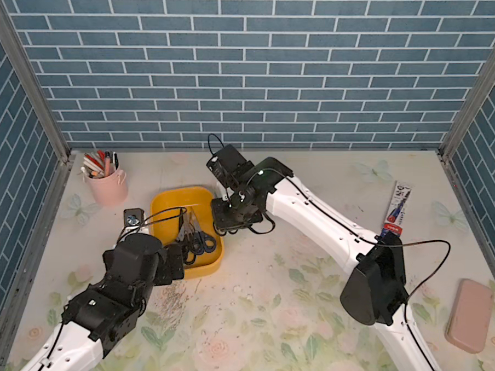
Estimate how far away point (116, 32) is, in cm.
97.7
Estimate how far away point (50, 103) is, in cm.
112.6
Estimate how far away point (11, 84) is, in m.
1.002
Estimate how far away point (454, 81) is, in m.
1.094
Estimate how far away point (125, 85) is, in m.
1.084
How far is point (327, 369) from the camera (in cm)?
83.6
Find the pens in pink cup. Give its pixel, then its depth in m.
(100, 164), 1.064 m
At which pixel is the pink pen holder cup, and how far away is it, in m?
(111, 190), 1.071 m
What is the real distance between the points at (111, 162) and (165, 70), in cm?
27.7
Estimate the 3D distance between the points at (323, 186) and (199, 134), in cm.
40.3
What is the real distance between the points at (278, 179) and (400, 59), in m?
0.598
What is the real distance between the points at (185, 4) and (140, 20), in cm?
11.9
